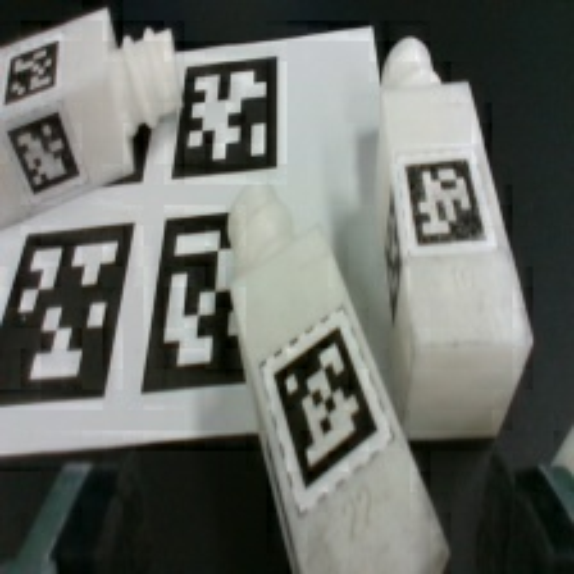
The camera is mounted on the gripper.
Q: Does the camera see point (26, 62) at a greater distance than point (226, 541)?
A: yes
Q: Point (129, 316) or point (408, 465): which one is nearer the camera?
A: point (408, 465)
Q: Would point (475, 272) be farther from the viewpoint than point (308, 142)?
A: no
Q: What is the distance between point (475, 272) and point (408, 465), measured point to point? Use centimeters. A rough figure will do.
A: 4 centimeters
